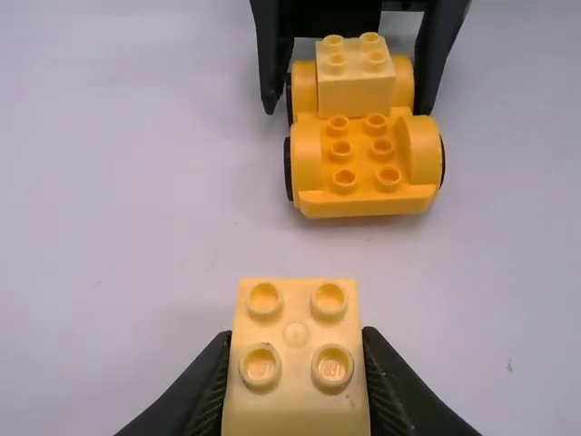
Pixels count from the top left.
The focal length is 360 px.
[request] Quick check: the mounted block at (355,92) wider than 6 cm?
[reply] No
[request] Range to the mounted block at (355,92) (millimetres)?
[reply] 143
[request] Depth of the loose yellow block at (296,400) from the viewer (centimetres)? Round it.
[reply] 8
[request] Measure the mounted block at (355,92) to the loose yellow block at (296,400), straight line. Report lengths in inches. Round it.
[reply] 5
